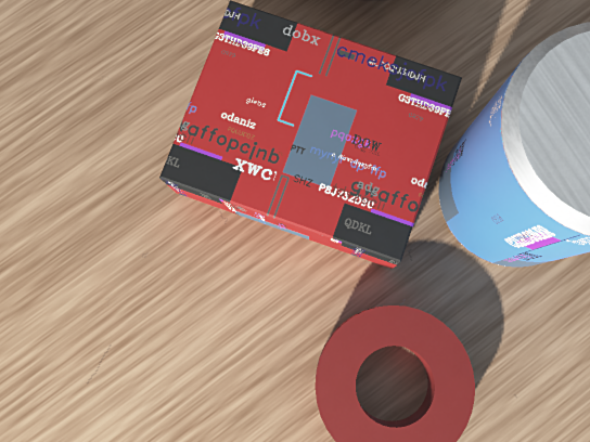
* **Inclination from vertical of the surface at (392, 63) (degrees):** 90
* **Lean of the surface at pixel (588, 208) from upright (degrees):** 90
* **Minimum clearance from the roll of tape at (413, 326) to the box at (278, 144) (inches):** 0.6
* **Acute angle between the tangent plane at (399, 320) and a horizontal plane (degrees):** 0
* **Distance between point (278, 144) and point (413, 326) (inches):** 3.6
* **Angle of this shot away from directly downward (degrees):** 8
